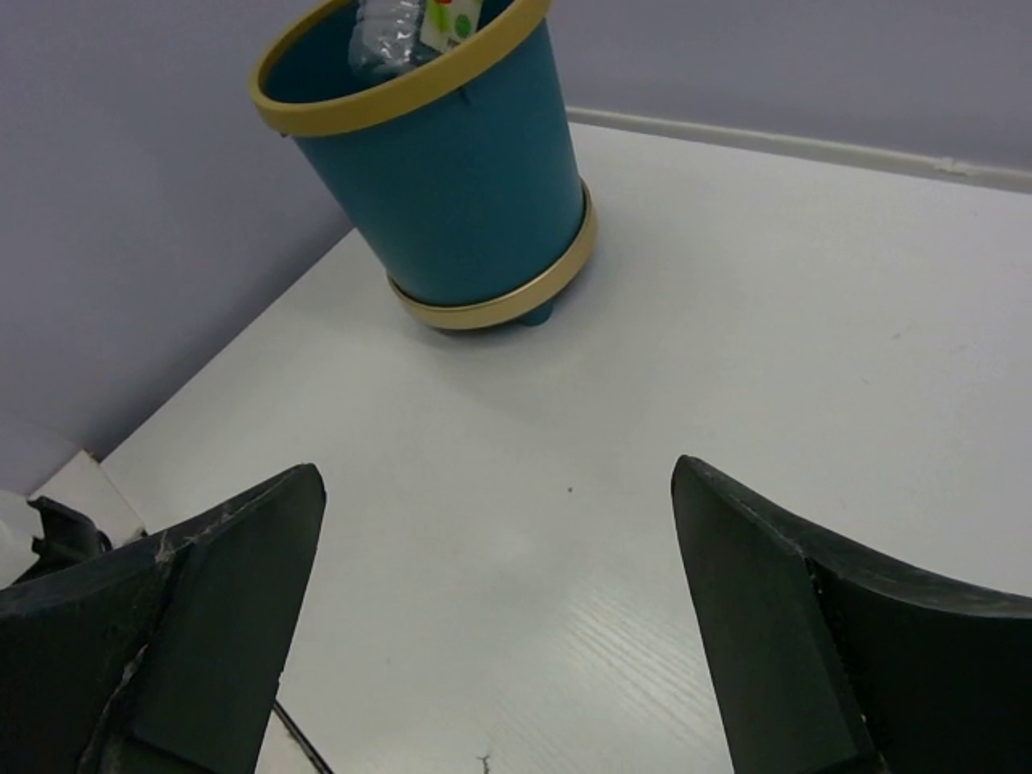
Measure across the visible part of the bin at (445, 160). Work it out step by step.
Real size ~ 19.9 cm
Edges: (327, 184), (568, 132)
Size in pixels = sqrt((568 - 327)**2 + (184 - 132)**2) = 247 px
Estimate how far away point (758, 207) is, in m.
0.627
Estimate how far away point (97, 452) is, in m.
0.753
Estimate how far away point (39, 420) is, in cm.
70.0
